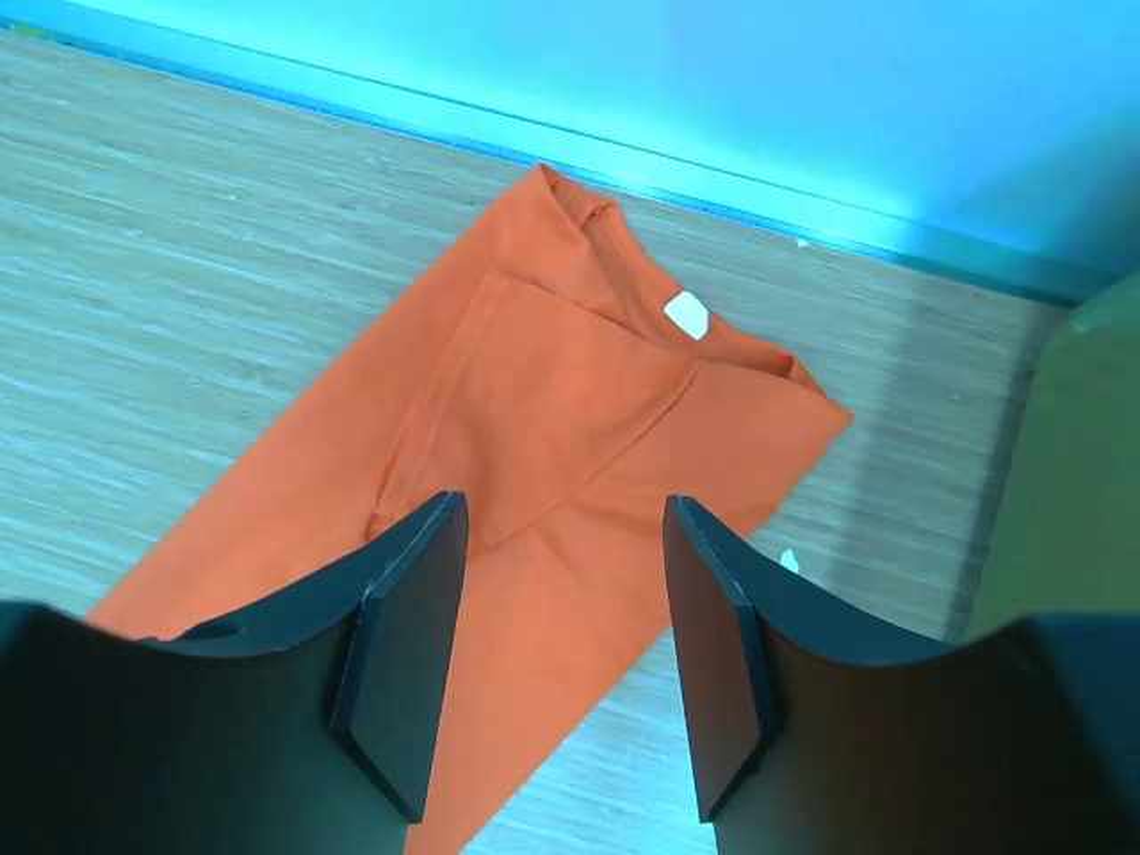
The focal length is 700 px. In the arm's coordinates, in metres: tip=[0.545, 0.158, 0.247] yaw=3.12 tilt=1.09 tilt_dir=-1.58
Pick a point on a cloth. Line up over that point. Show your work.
Cloth: at (528, 382)
Spot straight below the gripper: (571, 552)
Offset right in the picture ≈ -0.025 m
Offset up in the picture ≈ 0.091 m
Picture right, in the arm's axes = (cos(yaw), sin(yaw)) = (cos(3.12), sin(3.12)) = (-1.000, 0.022)
Picture up, in the arm's axes = (-sin(yaw), cos(yaw)) = (-0.022, -1.000)
Move = offset right * picture right + offset up * picture up = -0.025 * (-1.000, 0.022) + 0.091 * (-0.022, -1.000) = (0.023, -0.092) m
Goal = tip + move = (0.545, 0.158) + (0.023, -0.092) = (0.568, 0.066) m
Distance to move = sqrt(0.023^2 + (-0.092)^2) = 0.095 m
Lined up before the move (within 0.02 m)? 0.095 >= 0.02, so no
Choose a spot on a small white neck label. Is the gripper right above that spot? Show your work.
Small white neck label: at (686, 310)
Spot straight below the gripper: (571, 552)
Offset right in the picture ≈ 0.061 m
Offset up in the picture ≈ 0.129 m
Picture right, in the arm's axes = (cos(yaw), sin(yaw)) = (cos(3.12), sin(3.12)) = (-1.000, 0.022)
Picture up, in the arm's axes = (-sin(yaw), cos(yaw)) = (-0.022, -1.000)
Move = offset right * picture right + offset up * picture up = 0.061 * (-1.000, 0.022) + 0.129 * (-0.022, -1.000) = (-0.064, -0.128) m
Goal = tip + move = (0.545, 0.158) + (-0.064, -0.128) = (0.481, 0.030) m
Distance to move = sqrt((-0.064)^2 + (-0.128)^2) = 0.143 m
Lined up (within 0.02 m)? 0.143 >= 0.02, so no
